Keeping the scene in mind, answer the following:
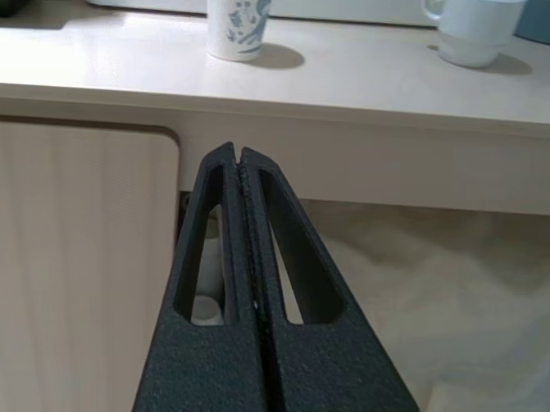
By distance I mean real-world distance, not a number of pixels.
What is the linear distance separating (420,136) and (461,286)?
0.36 meters

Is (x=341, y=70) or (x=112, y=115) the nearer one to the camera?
(x=112, y=115)

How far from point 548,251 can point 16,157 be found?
73.0 cm

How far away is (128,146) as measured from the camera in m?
0.47

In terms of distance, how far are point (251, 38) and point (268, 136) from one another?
0.344 ft

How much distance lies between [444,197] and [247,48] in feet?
0.80

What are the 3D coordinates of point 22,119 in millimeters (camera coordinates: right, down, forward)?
(-223, -77, 443)

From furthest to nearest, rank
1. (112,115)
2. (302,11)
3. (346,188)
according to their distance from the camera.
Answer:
(302,11) > (346,188) > (112,115)

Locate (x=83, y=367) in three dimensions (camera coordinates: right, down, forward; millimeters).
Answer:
(-237, 200, 642)

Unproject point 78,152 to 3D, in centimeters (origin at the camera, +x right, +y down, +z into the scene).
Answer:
(-17.8, -4.8, 46.2)

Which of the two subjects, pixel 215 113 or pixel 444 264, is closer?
pixel 215 113

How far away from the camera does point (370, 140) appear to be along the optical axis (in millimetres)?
505

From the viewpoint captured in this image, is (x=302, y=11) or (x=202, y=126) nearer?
(x=202, y=126)

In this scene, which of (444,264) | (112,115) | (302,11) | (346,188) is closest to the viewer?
(112,115)

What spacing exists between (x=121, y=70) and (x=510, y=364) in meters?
0.69

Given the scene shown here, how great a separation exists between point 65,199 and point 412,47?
42.8 cm

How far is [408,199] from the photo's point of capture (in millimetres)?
557

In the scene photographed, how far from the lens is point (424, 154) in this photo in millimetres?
522

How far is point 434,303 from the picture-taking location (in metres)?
0.80

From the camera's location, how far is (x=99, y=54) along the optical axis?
496mm

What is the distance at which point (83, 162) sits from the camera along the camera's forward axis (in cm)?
46.9

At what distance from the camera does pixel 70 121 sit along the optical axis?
17.78 inches

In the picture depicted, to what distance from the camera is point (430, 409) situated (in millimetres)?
825
